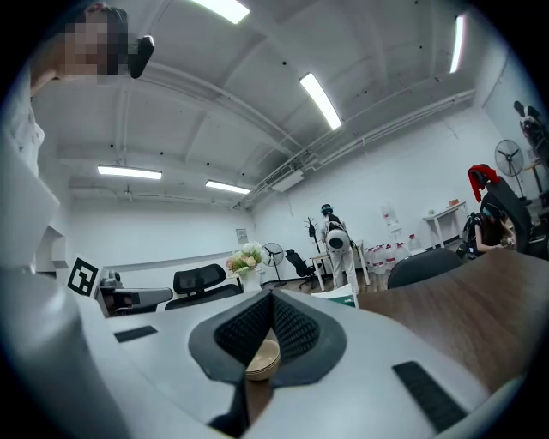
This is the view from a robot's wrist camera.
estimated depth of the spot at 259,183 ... 336.3 cm.
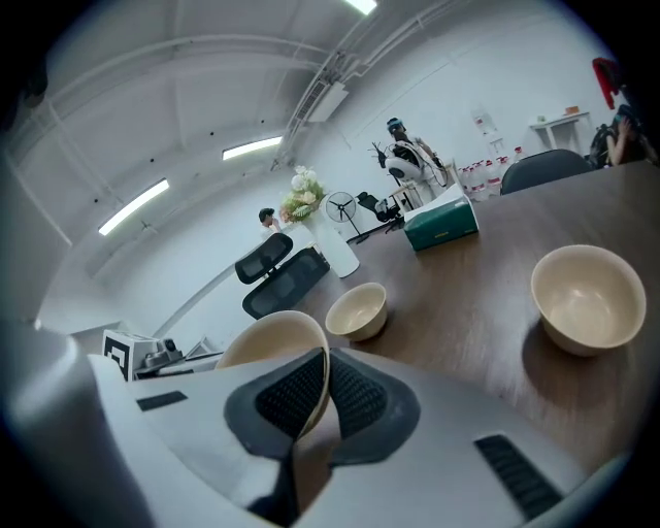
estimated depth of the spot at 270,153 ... 309.0 cm.
